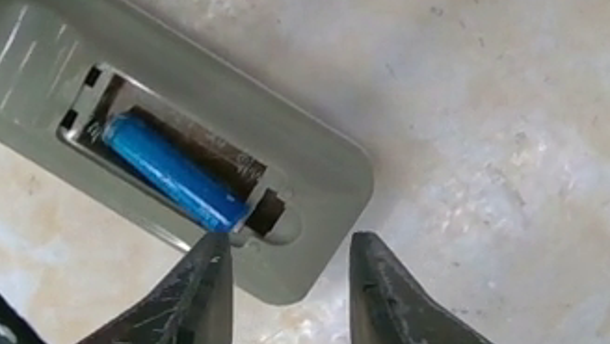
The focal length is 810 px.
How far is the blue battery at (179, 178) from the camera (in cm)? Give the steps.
Physical span ≈ 4.1 cm
Endpoints: (112, 121), (236, 225)
Span in pixels = √((236 − 112)² + (225 − 121)²) = 162 px
Depth = focal length × physical span / span in pixels = 810 × 4.1 / 162 = 20.5 cm
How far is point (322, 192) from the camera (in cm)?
21.2
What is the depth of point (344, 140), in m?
0.219
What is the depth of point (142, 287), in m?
0.236
